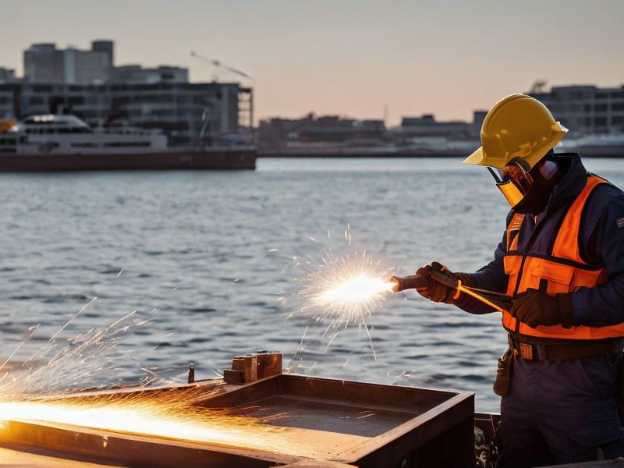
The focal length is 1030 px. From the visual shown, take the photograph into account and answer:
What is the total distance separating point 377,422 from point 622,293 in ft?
4.51

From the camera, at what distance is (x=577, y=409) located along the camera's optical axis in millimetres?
4262

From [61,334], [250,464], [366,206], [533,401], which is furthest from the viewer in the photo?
[366,206]

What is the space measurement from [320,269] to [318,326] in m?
10.2

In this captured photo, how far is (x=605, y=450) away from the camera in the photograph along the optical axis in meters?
4.23

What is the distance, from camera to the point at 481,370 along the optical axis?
13285mm

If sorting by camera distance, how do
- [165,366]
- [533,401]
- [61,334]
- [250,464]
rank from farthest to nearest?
[61,334]
[165,366]
[533,401]
[250,464]

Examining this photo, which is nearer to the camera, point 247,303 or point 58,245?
point 247,303

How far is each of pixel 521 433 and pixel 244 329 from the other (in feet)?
40.6

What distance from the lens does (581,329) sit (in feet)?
14.0

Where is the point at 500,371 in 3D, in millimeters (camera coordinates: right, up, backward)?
(834, -611, -4597)

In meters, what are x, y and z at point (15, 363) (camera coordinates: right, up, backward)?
(-3.93, -1.72, -13.50)

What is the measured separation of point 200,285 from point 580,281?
19338 mm

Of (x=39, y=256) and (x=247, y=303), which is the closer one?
(x=247, y=303)

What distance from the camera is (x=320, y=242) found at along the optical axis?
37631 mm

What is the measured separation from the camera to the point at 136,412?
487cm

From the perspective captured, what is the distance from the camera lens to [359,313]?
18466mm

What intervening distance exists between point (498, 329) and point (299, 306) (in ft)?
15.5

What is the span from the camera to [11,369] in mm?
13123

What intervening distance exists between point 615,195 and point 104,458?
7.43ft

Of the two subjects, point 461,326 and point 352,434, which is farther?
point 461,326

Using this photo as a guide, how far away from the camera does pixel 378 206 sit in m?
60.8

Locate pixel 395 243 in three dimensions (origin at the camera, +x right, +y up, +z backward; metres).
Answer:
(2.87, -0.34, -35.73)
